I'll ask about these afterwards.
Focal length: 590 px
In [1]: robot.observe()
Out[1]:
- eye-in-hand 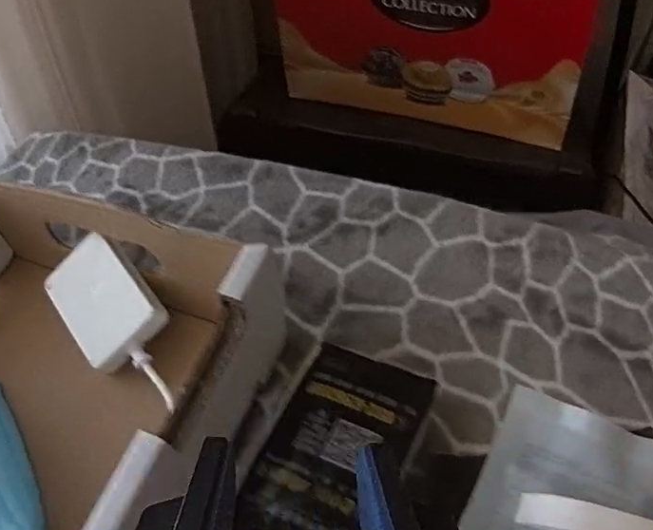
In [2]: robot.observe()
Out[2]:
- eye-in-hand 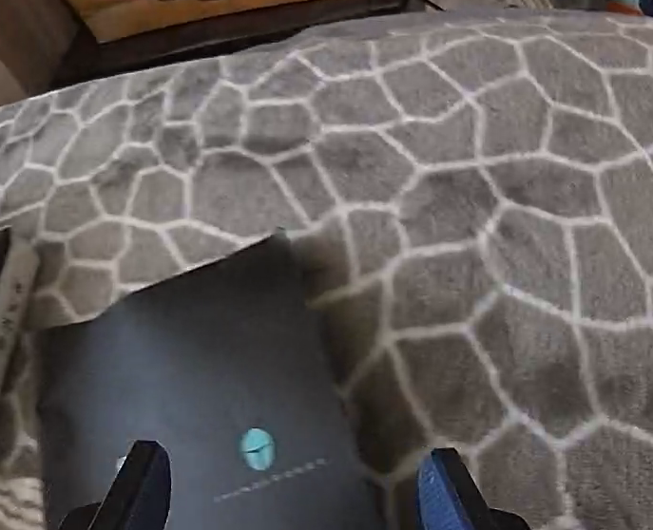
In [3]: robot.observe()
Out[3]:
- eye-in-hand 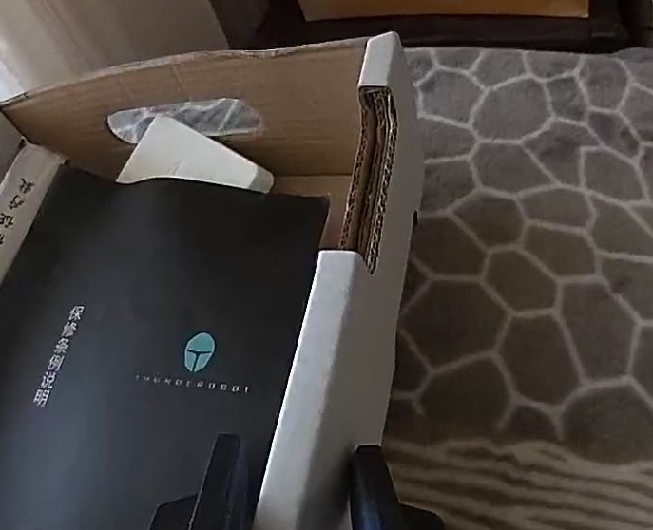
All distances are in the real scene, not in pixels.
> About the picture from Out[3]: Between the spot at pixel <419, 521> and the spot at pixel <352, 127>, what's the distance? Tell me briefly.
Straight line: 140 mm.
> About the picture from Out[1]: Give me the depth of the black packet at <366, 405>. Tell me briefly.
Roughly 209 mm.
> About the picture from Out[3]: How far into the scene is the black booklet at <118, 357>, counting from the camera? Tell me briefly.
About 155 mm.
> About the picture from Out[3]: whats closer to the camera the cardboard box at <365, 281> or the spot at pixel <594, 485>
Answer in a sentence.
The cardboard box at <365, 281> is closer.
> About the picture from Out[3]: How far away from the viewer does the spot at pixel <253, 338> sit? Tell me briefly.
Close to 153 mm.
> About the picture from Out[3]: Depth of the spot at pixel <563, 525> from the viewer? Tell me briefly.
About 153 mm.
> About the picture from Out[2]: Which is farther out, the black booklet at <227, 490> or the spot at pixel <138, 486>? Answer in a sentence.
The black booklet at <227, 490> is further.
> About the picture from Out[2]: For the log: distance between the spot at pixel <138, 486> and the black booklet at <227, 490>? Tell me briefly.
57 mm or so.
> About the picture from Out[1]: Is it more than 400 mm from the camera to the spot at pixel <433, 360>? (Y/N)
N
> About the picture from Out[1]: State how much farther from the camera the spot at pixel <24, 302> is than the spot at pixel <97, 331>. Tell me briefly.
37 mm.
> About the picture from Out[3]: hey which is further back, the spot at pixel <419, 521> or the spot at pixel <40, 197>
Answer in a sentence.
That would be the spot at pixel <40, 197>.
